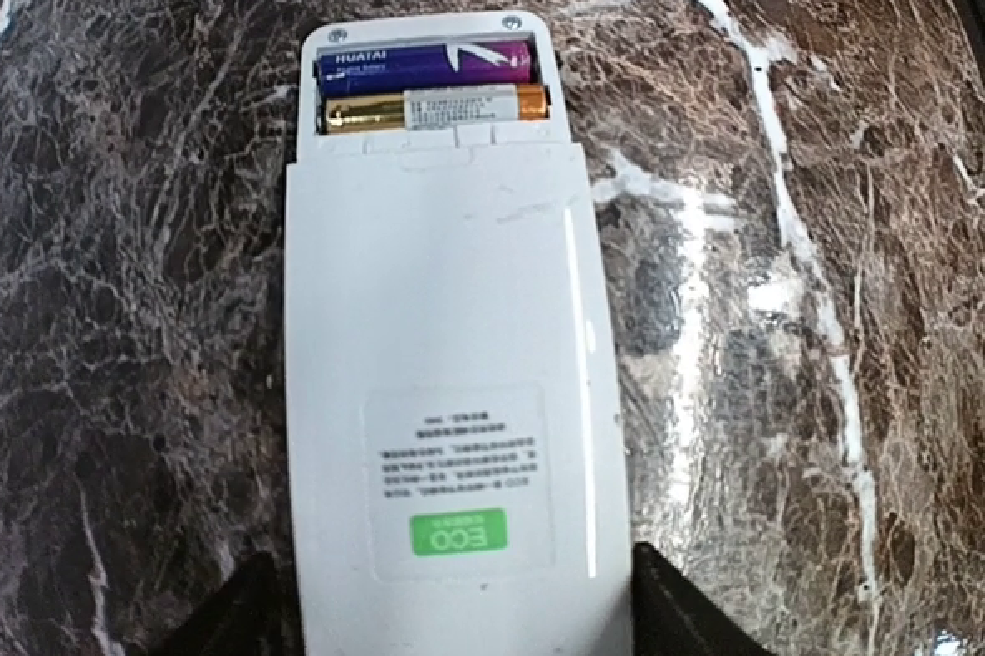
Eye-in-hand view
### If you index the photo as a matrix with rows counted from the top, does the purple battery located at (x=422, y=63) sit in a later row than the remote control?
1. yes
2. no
2

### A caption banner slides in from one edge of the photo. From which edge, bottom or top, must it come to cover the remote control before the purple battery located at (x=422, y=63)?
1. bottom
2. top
1

